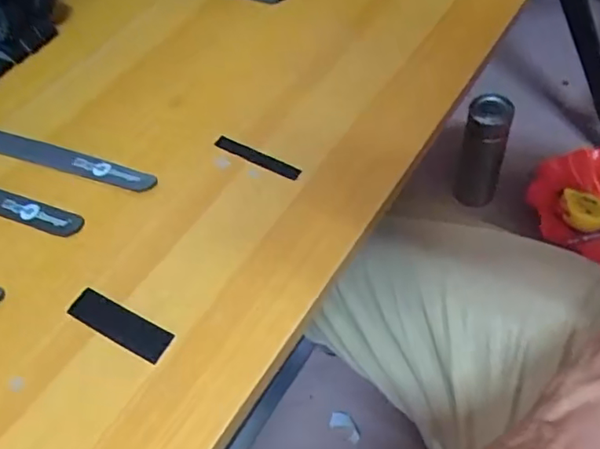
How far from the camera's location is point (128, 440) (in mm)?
284

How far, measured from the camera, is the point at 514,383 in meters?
0.358

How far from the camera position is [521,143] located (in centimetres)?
106.3

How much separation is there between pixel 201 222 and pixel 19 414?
0.147 meters

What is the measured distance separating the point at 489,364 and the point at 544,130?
798mm

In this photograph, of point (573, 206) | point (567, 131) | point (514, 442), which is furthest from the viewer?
point (567, 131)

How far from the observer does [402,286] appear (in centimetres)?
40.1

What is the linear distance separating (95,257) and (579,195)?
81.1cm

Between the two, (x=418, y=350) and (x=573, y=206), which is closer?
(x=418, y=350)

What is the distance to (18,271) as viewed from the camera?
352mm

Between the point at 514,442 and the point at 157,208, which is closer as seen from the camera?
the point at 514,442

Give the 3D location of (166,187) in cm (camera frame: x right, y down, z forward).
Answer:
(-9.1, -2.5, 38.7)

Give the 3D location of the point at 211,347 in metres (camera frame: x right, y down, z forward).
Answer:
(-0.048, 0.067, 0.308)

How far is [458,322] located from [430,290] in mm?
28

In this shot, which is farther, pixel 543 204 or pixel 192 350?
pixel 543 204

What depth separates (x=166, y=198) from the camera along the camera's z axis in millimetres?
381

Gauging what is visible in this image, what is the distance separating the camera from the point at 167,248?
35.6cm

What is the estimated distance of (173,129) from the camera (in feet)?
1.384

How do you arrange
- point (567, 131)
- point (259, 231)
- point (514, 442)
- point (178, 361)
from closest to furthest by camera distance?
point (514, 442) → point (178, 361) → point (259, 231) → point (567, 131)

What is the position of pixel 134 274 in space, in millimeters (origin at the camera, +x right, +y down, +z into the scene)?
(-101, 30, 346)

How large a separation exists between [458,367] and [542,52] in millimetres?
874

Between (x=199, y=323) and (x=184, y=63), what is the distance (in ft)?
0.752

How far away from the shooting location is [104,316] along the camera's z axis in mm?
328
